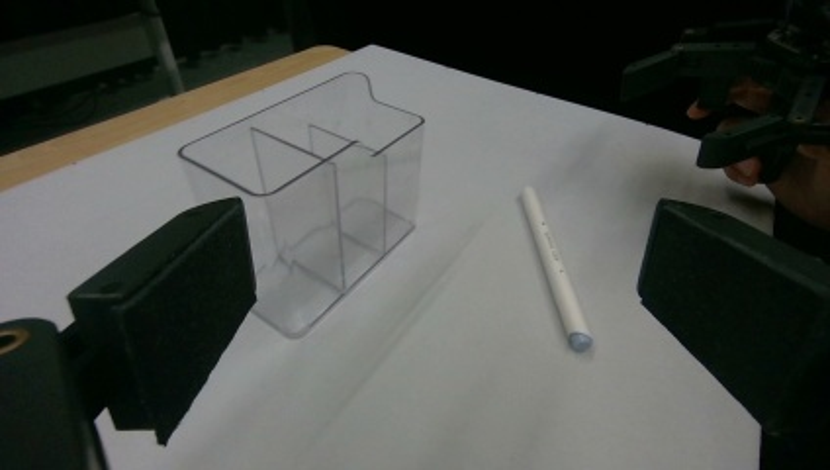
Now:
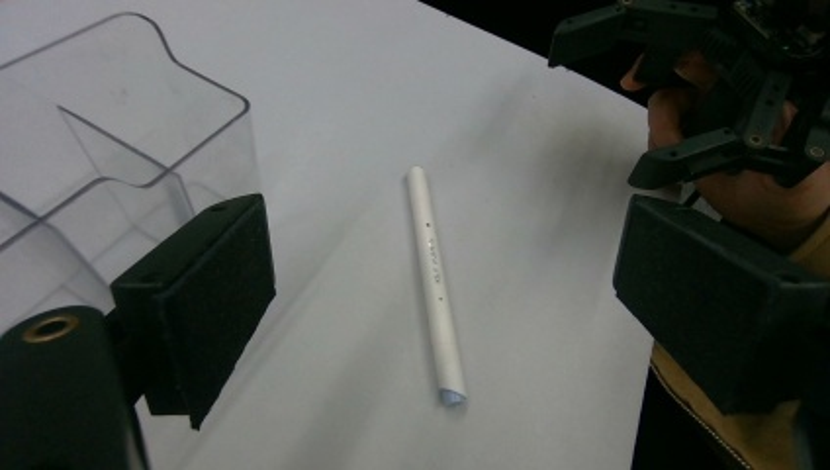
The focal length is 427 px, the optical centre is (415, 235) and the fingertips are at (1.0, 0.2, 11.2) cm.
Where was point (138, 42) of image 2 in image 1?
[353, 90]
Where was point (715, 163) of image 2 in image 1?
[768, 139]
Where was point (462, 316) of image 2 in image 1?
[580, 287]
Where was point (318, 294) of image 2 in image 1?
[460, 270]
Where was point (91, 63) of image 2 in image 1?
[326, 102]
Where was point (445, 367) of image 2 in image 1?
[571, 316]
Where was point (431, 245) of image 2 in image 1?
[547, 236]
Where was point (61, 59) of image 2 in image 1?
[313, 99]
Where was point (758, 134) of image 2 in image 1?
[801, 114]
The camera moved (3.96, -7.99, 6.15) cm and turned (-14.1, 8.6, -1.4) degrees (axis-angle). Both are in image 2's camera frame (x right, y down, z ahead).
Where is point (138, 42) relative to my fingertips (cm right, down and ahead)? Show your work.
In image 1: (353, 90)
Lens distortion: small
With the camera's turn undone = (353, 90) rotated by (14.1, -8.6, 1.4) degrees = (278, -52)
Disparity in x = 278 - 138 = 140 px
Pixels from centre = 278 - 415 = -137 px
Depth = (focal length * move right - pixels from centre * move ahead) / disparity = (427 * 3.96 - (-137) * 6.15) / 140 = (1690.92 - (-842.55)) / 140 = 2533.47 / 140 = 18.1 cm
Right of the camera ≈ -11.9 cm
Down from the camera ≈ -8.3 cm
From the fingertips = (right, down, depth) - fingertips = (-11.9, -8.3, 18.1) - (1.0, 0.2, 11.2) = (-12.9, -8.5, 6.9) cm
Between the fingers? no
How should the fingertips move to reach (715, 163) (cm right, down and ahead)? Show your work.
In image 1: (768, 139)
Lens distortion: small
With the camera's turn undone = (768, 139) rotated by (14.1, -8.6, 1.4) degrees = (698, 45)
Disparity in y = 45 - 163 = -118 px
Pixels from centre = 45 - 235 = -190 px
Depth = (focal length * move down - pixels from centre * move ahead) / disparity = (427 * (-7.99) - (-190) * 6.15) / (-118) = (-3411.73 - (-1168.5)) / (-118) = -2243.23 / (-118) = 19.0 cm
Right of the camera ≈ 13.5 cm
Down from the camera ≈ -3.2 cm
From the fingertips = (right, down, depth) - fingertips = (13.5, -3.2, 19.0) - (1.0, 0.2, 11.2) = (12.5, -3.4, 7.8) cm
Between the fingers? no
